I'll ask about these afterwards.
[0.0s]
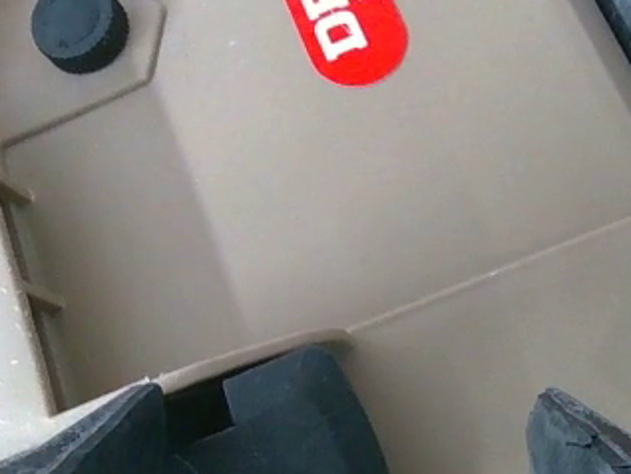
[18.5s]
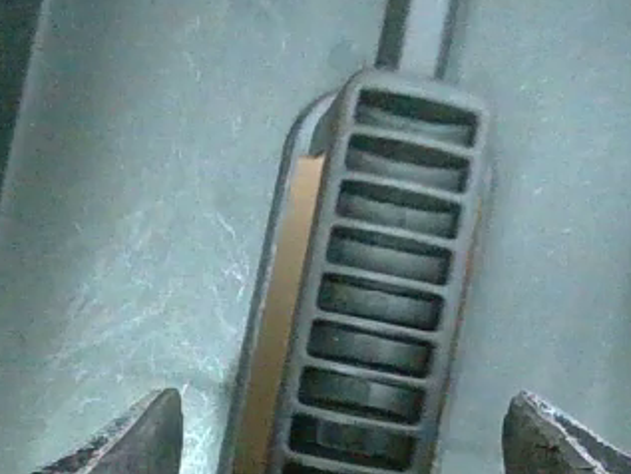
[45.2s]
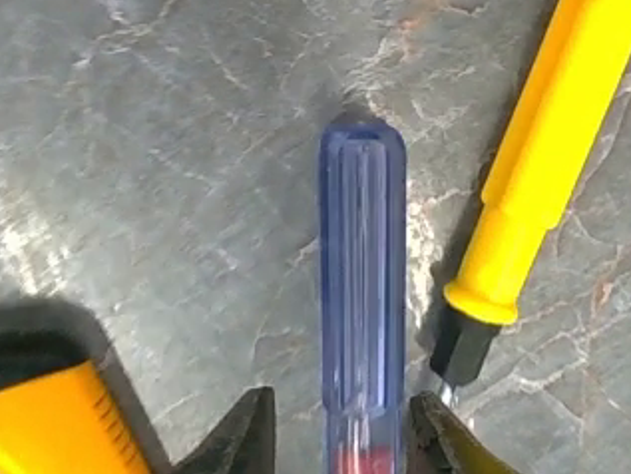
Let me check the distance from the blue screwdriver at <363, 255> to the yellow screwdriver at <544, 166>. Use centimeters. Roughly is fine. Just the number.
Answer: 5
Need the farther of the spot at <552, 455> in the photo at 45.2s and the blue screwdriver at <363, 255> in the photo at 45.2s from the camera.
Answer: spot at <552, 455> in the photo at 45.2s
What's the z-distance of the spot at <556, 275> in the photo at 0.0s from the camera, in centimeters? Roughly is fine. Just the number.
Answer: 18
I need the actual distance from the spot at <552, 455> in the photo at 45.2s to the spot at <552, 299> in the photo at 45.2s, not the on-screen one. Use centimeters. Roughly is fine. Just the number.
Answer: 5
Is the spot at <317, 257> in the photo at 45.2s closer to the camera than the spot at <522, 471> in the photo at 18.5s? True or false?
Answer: False
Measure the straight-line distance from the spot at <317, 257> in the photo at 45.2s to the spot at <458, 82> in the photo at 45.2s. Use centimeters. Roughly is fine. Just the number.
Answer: 5
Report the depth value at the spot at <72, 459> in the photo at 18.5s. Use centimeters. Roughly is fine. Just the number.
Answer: 11
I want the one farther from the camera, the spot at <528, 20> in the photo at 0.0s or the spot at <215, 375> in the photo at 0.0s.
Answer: spot at <528, 20> in the photo at 0.0s
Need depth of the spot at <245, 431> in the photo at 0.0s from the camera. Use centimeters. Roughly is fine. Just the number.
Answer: 15
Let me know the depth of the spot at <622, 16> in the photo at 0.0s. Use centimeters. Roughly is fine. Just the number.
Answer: 20
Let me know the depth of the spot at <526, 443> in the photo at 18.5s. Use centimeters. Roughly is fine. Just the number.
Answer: 13
